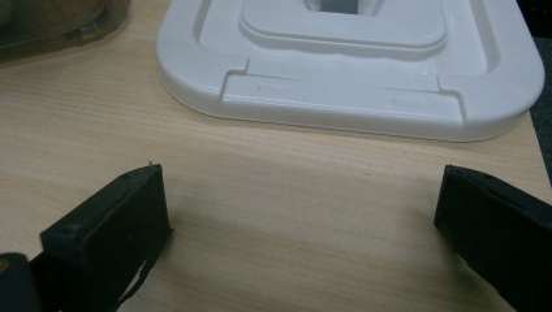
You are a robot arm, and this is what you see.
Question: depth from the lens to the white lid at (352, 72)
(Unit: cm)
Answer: The camera is 12.1 cm from the white lid at (352, 72).

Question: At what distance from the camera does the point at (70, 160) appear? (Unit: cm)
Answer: The camera is 10.8 cm from the point at (70, 160).

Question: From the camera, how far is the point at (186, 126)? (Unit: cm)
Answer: The point at (186, 126) sits about 11.5 cm away.

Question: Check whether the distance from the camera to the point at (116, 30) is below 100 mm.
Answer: No

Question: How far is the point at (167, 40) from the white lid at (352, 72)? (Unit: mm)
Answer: Just about 81 mm.

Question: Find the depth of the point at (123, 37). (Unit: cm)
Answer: Looks like 14.3 cm.

